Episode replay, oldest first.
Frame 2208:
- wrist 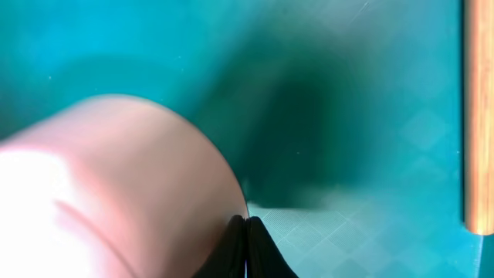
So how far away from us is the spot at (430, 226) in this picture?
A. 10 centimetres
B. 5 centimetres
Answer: A.
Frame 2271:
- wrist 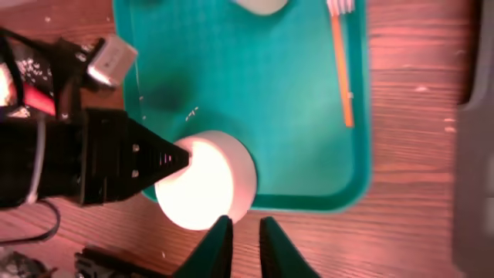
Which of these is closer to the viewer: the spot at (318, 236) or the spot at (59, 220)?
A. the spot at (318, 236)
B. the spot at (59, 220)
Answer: A.
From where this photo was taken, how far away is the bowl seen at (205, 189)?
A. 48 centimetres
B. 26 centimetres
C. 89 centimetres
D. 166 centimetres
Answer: B.
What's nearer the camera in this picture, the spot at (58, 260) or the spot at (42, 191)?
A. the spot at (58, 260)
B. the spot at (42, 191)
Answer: B.
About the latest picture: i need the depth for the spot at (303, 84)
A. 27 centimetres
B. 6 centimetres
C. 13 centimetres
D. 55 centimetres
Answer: A.
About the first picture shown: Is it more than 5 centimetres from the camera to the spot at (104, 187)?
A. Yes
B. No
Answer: A.
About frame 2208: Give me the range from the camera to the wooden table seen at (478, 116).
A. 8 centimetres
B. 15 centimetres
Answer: A.
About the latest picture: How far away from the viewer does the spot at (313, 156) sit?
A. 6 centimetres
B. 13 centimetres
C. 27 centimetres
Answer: C.
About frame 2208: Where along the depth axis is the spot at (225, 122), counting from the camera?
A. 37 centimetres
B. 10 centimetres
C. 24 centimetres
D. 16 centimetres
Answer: B.
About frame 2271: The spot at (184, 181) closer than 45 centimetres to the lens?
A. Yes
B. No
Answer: A.
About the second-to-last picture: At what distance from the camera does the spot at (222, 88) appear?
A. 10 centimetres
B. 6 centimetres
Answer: A.
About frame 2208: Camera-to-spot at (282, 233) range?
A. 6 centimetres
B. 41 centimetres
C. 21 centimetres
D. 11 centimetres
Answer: D.
